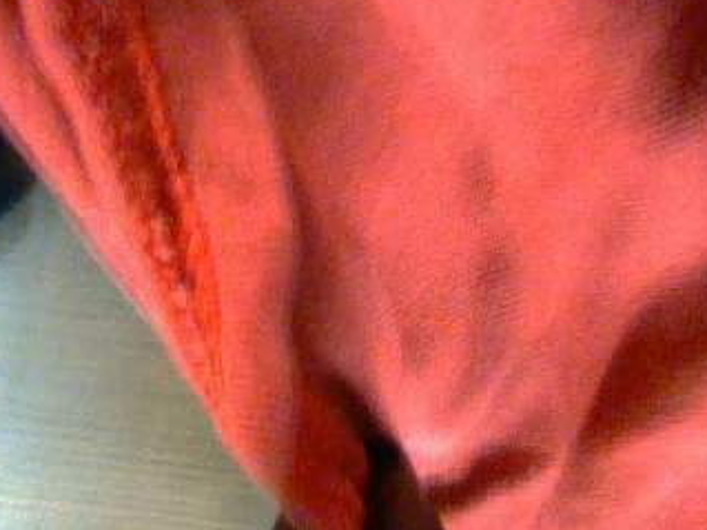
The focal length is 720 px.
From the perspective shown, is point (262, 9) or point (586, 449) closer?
point (262, 9)

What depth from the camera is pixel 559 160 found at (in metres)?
0.09

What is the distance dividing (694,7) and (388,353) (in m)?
0.06

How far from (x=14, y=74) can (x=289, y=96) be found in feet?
0.10

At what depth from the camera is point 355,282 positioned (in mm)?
94

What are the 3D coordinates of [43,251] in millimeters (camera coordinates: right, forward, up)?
(-38, 88, 2)

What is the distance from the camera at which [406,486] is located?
79mm

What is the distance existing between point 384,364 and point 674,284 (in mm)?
41

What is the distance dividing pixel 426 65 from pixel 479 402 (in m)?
0.05

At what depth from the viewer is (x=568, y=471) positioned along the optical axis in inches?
4.14

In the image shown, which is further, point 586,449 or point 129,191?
point 586,449

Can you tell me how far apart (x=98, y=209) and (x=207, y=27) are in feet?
0.08

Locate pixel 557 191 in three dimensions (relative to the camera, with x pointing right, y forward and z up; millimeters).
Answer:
(26, 92, 9)

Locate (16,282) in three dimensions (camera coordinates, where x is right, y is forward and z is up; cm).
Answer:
(-4.2, 8.9, -0.2)

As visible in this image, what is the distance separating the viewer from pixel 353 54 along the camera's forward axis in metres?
0.09

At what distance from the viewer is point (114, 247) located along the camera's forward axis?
0.285 feet

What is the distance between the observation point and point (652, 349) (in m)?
0.10

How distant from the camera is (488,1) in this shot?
3.28 inches

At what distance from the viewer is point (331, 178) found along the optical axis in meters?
0.09
